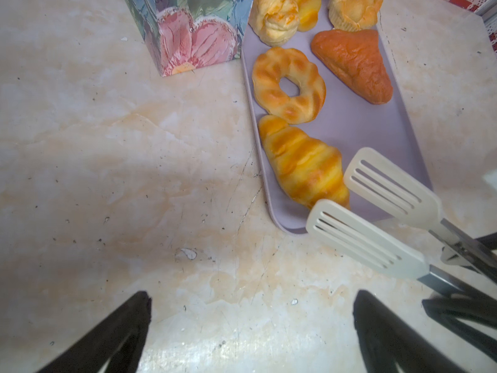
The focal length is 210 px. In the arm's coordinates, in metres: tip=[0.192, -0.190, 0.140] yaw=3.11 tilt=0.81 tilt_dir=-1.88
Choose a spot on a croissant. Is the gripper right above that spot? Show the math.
Croissant: at (303, 164)
Where the gripper would land: (213, 277)
Error right in the picture ≈ 0.086 m
Error up in the picture ≈ 0.107 m
Picture right, in the arm's axes = (cos(yaw), sin(yaw)) = (cos(3.11), sin(3.11)) = (-1.000, 0.032)
Picture up, in the arm's axes = (-sin(yaw), cos(yaw)) = (-0.032, -1.000)
Move = error right × picture right + error up × picture up = 0.086 × (-1.000, 0.032) + 0.107 × (-0.032, -1.000) = (-0.089, -0.104) m
Target = tip + move = (0.192, -0.190) + (-0.089, -0.104) = (0.103, -0.294) m
Length of the move = √((-0.089)² + (-0.104)²) = 0.137 m
Lined up (within 0.02 m)? 0.137 ≥ 0.02, so no
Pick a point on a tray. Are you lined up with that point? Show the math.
Tray: at (368, 129)
Where the gripper would land: (213, 277)
Error right in the picture ≈ 0.226 m
Error up in the picture ≈ 0.191 m
Picture right, in the arm's axes = (cos(yaw), sin(yaw)) = (cos(3.11), sin(3.11)) = (-1.000, 0.032)
Picture up, in the arm's axes = (-sin(yaw), cos(yaw)) = (-0.032, -1.000)
Move = error right × picture right + error up × picture up = 0.226 × (-1.000, 0.032) + 0.191 × (-0.032, -1.000) = (-0.232, -0.184) m
Target = tip + move = (0.192, -0.190) + (-0.232, -0.184) = (-0.040, -0.374) m
Length of the move = √((-0.232)² + (-0.184)²) = 0.296 m
Lined up (within 0.02 m)? 0.296 ≥ 0.02, so no
